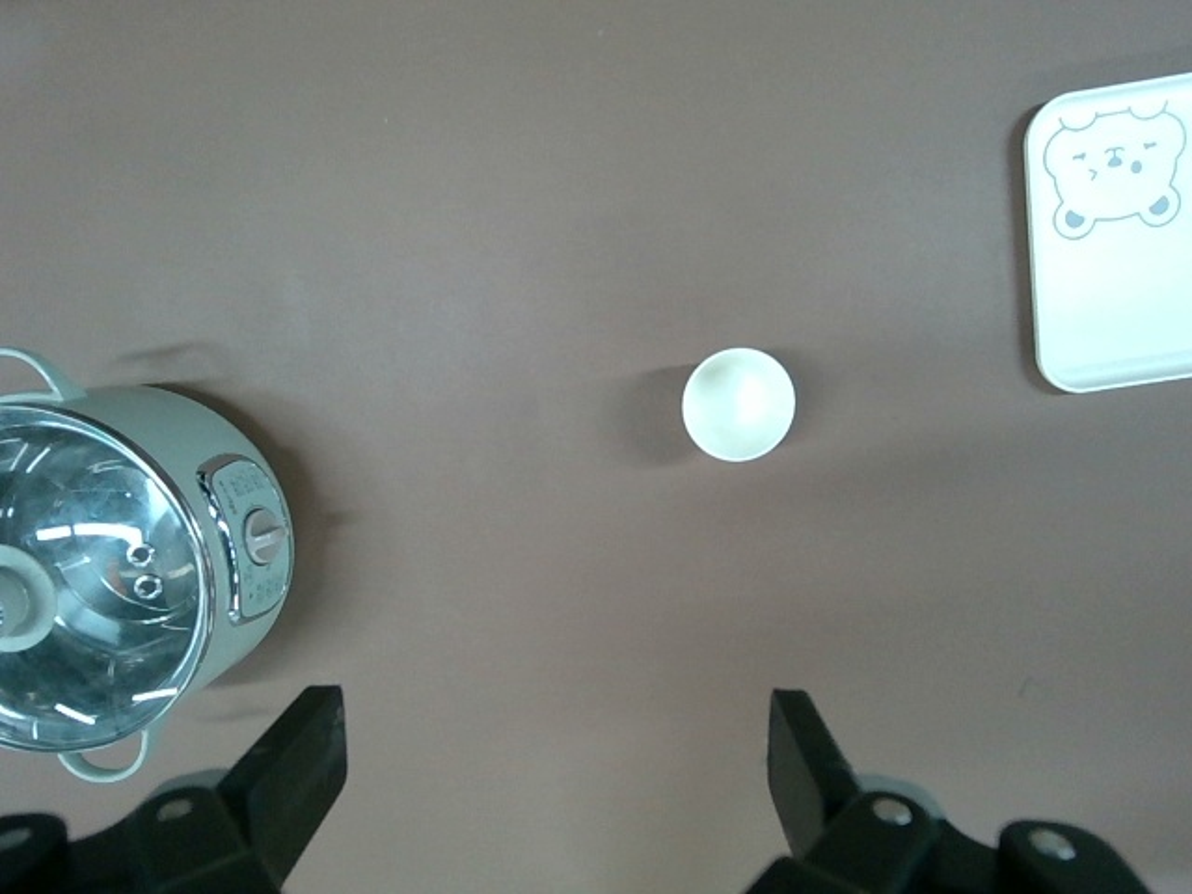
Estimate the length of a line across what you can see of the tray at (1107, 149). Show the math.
True size ≈ 22.2 cm
Edge pixels: (1108, 88), (1108, 388)
Apparent size = 388 - 88 = 300 px
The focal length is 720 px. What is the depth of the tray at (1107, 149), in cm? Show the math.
Depth = focal length × true size / apparent size = 720 × 22.2 / 300 = 53.3 cm
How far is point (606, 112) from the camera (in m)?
0.547
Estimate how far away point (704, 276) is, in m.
0.563
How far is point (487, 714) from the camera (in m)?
0.623
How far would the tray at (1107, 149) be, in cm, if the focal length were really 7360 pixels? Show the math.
Depth = focal length × true size / apparent size = 7360 × 22.2 / 300 = 544.6 cm
